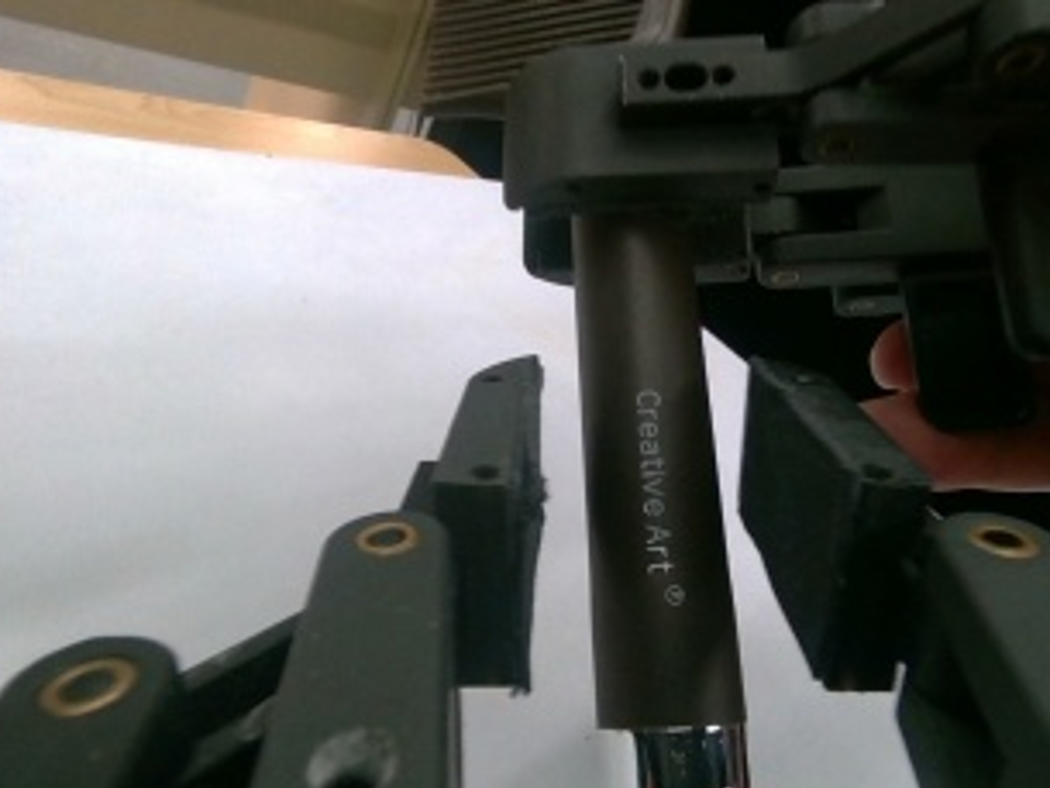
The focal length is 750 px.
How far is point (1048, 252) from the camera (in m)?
0.10
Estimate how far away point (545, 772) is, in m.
0.18
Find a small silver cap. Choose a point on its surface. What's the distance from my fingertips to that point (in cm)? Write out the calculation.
Where the fingertips would meet: at (635, 426), depth ≈ 11.2 cm
Small silver cap: at (676, 769), depth ≈ 9.6 cm
Forward = object depth - fingertip depth = 9.6 - 11.2 = -1.6 cm
Right of the fingertips ≈ 0.4 cm
Down from the fingertips ≈ 4.4 cm
Distance = √(forward² + right² + down²) = √((-1.6)² + 0.4² + 4.4²) = 4.7 cm
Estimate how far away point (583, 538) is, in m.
0.25
